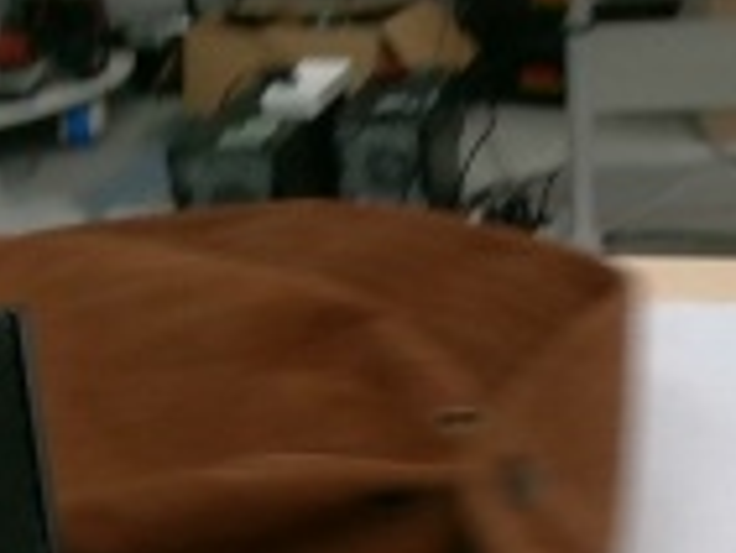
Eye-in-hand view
**Question:** What's the length of the vector from the spot at pixel (482, 399) to the spot at pixel (467, 341)? I need it in millimetres. No need to be exact.
**Answer:** The distance is about 60 mm.

**Question:** depth of the spot at pixel (227, 472)
I need it in millimetres. No need to be exact.
**Answer:** Close to 241 mm.

**Question:** depth check: the spot at pixel (467, 341) vs the spot at pixel (456, 232), which is farther
**Answer:** It's the spot at pixel (456, 232).

**Question:** Is it the spot at pixel (268, 258) or the spot at pixel (529, 550) that's closer to the camera?
**Answer:** The spot at pixel (529, 550) is closest.

**Question:** How far does the spot at pixel (383, 477) lie from the point of view of this shot? I need it in millimetres. No need to be exact.
**Answer:** Roughly 236 mm.

**Question:** Let me know the depth of the spot at pixel (482, 399). I need it in millimetres. No need to be exact.
**Answer:** I'd say 276 mm.

**Question:** How distant is the spot at pixel (456, 232) from the spot at pixel (383, 477)? I need it in millimetres. No need to be exact.
**Answer:** 165 mm or so.

